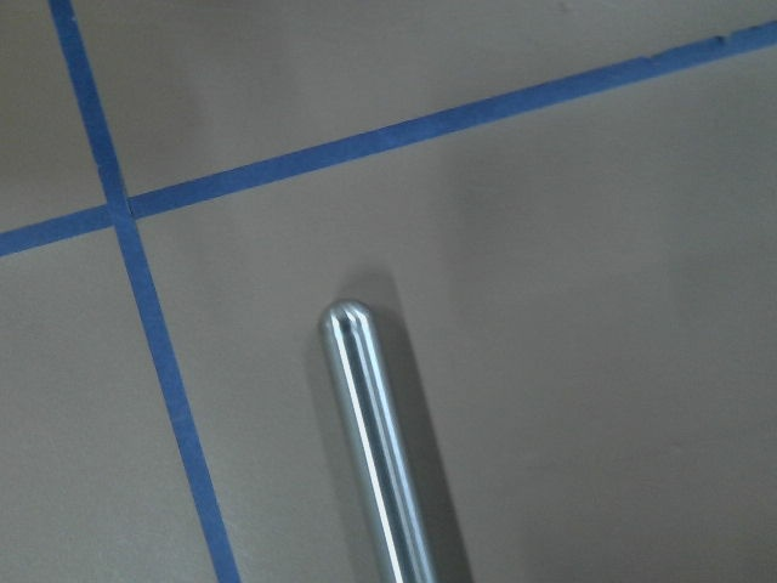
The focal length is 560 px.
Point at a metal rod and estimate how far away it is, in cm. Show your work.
Pixel: (352, 345)
Opposite edges: (354, 450), (401, 438)
Span in the image = √((401 − 354)² + (450 − 438)²) = 49 px
Physical span ≈ 2.0 cm
Distance from the camera = focal length × physical span ÷ span in the image = 560 × 2.0 ÷ 49 = 22.9 cm
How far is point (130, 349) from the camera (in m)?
0.248
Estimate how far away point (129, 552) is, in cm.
25.4
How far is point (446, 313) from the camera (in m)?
0.244
